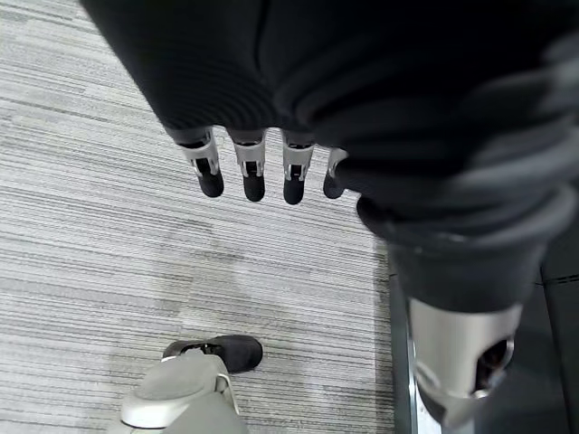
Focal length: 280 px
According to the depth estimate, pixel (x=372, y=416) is 55.5 centimetres from the camera.
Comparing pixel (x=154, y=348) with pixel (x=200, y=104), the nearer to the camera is pixel (x=200, y=104).
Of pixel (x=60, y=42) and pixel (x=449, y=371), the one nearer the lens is pixel (x=449, y=371).
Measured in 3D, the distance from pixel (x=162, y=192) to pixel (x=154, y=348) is 31.1 centimetres.
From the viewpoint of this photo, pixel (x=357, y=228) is 68.5 centimetres away.
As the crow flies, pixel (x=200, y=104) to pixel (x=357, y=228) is 63.4 centimetres.
